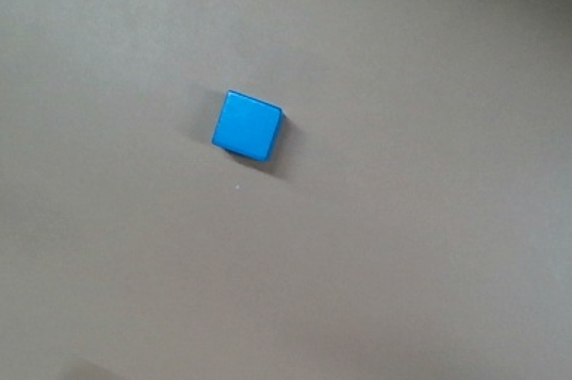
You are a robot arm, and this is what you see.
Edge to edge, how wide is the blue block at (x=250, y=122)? approximately 2.1 inches
